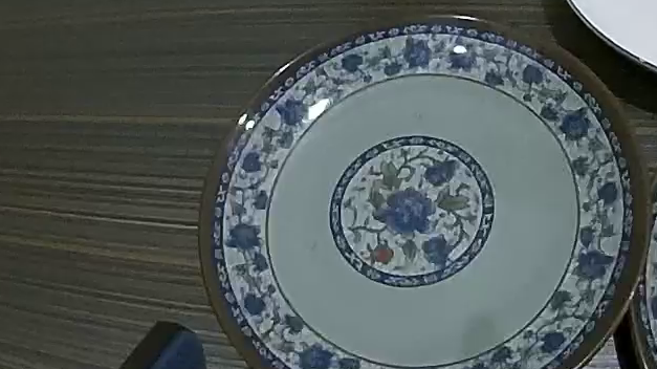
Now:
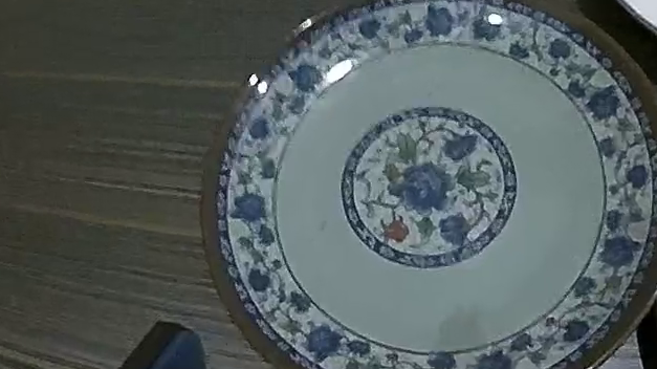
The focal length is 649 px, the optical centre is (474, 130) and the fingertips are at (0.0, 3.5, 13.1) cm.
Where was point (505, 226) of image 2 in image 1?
[484, 246]
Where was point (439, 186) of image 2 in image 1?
[421, 210]
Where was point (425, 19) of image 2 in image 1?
[404, 52]
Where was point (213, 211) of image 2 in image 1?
[209, 241]
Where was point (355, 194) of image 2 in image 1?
[342, 221]
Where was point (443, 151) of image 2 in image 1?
[424, 177]
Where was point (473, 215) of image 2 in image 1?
[453, 236]
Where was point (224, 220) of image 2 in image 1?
[220, 249]
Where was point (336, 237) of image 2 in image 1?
[326, 261]
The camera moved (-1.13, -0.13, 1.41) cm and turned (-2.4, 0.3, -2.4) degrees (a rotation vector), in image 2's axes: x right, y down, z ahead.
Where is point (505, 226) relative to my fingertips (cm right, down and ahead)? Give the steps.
Match in image 1: (484, 246)
Lens distortion: small
Corrected for the turn = (484, 246) rotated by (2.4, -0.3, 2.4) degrees = (476, 218)
Shift in x = 476 - 505 = -29 px
Pixels from centre = 476 - 474 = 2 px
Depth = (focal length · move right - pixels from centre · move ahead) / shift = (649 · (-1.13) - 2 · 1.41) / (-29) = (-733.37 - 2.82) / (-29) = -736.19 / (-29) = 25.4 cm
Right of the camera = (x - centre x) · depth / focal length = (505 - 474) · 25.4 / 649 = 1.2 cm
Down from the camera = (y - centre y) · depth / focal length = (226 - 130) · 25.4 / 649 = 3.8 cm
From the fingertips = (right, down, depth) - fingertips = (1.2, 3.8, 25.4) - (0.0, 3.5, 13.1) = (1.2, 0.3, 12.3) cm
Between the fingers? no
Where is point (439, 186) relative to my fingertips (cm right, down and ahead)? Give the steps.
Match in image 1: (421, 210)
Lens distortion: small
Corrected for the turn = (421, 210) rotated by (2.4, -0.3, 2.4) degrees = (415, 180)
Shift in x = 415 - 439 = -24 px
Pixels from centre = 415 - 474 = -59 px
Depth = (focal length · move right - pixels from centre · move ahead) / shift = (649 · (-1.13) - (-59) · 1.41) / (-24) = (-733.37 - (-83.19)) / (-24) = -650.18 / (-24) = 27.1 cm
Right of the camera = (x - centre x) · depth / focal length = (439 - 474) · 27.1 / 649 = -1.5 cm
Down from the camera = (y - centre y) · depth / focal length = (186 - 130) · 27.1 / 649 = 2.3 cm
From the fingertips = (right, down, depth) - fingertips = (-1.5, 2.3, 27.1) - (0.0, 3.5, 13.1) = (-1.5, -1.2, 14.0) cm
Between the fingers? no
